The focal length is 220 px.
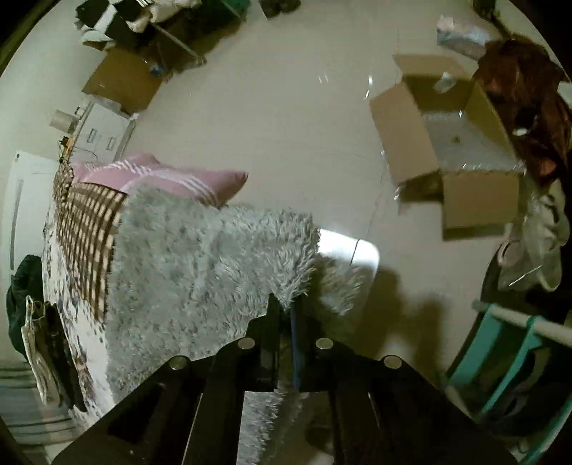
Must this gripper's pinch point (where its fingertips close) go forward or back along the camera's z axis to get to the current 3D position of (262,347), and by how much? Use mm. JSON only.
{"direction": "back", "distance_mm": 56}

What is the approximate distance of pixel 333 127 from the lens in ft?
1.798

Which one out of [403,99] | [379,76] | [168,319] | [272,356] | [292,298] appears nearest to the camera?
[272,356]

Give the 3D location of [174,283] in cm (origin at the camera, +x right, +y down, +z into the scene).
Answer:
(-8.1, 3.0, 14.8)

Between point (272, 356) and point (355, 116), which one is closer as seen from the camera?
point (272, 356)

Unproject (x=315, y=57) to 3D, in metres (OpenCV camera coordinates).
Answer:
(0.117, -0.671, 0.581)

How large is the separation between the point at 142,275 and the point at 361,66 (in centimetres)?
79.5

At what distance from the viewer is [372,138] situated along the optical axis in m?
0.502

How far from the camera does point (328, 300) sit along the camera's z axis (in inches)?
5.06

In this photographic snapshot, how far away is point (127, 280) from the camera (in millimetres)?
153

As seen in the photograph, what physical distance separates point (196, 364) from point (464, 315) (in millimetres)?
529

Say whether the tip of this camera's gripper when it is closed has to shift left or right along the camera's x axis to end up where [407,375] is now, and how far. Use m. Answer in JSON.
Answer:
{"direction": "right", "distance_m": 0.039}

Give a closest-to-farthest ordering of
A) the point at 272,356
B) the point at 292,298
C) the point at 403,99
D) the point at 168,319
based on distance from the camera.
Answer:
the point at 272,356 < the point at 292,298 < the point at 168,319 < the point at 403,99

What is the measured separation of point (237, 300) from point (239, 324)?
1.5 centimetres

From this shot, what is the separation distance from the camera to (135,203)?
0.534ft

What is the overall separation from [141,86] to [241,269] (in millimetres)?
1782

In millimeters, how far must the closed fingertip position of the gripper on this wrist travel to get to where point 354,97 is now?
645

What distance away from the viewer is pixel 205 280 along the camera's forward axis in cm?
14.2

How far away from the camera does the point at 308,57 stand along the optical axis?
1.948 feet

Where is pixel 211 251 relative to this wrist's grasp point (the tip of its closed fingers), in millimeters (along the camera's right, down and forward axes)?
(-51, -30, 18)

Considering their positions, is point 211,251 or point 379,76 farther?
point 379,76

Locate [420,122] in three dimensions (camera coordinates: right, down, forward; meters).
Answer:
(0.243, -0.213, 0.291)

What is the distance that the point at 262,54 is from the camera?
677 mm

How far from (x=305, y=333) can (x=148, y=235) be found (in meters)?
0.150

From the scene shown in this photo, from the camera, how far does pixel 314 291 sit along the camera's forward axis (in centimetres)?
12.9

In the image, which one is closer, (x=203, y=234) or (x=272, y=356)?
(x=272, y=356)

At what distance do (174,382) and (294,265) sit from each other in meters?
0.084
